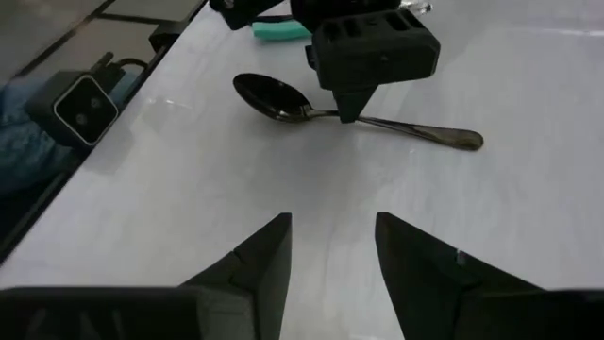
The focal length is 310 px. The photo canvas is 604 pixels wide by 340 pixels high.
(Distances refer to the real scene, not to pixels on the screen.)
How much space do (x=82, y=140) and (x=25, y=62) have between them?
2011mm

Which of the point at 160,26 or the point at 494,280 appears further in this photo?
the point at 160,26

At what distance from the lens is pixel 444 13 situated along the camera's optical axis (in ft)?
1.142

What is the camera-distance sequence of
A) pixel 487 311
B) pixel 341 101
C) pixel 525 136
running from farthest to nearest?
1. pixel 525 136
2. pixel 341 101
3. pixel 487 311

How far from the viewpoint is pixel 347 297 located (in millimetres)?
174

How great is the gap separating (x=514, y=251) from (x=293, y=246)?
136 millimetres

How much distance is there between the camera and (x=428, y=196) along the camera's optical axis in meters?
0.211

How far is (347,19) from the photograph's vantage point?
170 millimetres

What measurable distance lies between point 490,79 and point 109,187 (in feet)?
1.096

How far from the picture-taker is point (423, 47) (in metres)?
0.155

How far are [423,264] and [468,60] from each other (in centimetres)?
29.2

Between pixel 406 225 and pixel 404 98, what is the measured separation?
0.202m

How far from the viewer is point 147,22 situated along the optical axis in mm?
1841

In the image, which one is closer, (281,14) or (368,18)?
(368,18)

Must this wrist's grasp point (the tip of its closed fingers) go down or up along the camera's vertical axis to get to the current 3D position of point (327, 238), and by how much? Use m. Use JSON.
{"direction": "down", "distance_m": 0.024}

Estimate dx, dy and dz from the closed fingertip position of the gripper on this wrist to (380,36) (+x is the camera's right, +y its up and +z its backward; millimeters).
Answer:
(29, 88, -48)

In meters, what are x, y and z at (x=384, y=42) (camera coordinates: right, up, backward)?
(0.041, 0.066, -0.154)

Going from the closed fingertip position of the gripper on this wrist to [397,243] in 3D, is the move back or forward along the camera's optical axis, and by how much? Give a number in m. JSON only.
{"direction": "back", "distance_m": 0.024}

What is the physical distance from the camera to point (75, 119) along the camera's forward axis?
0.754ft

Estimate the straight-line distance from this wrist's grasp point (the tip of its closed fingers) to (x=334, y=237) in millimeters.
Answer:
91

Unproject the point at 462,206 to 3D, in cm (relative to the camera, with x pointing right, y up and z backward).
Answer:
(10.8, -2.3, -20.5)

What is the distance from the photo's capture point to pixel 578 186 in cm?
21.1

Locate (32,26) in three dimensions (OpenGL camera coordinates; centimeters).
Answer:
(-165.5, 89.0, -185.8)

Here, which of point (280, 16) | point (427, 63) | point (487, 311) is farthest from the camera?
point (280, 16)

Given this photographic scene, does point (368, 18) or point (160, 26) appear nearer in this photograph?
point (368, 18)

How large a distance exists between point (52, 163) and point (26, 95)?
5.4 centimetres

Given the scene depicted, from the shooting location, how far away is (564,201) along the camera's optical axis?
204 mm
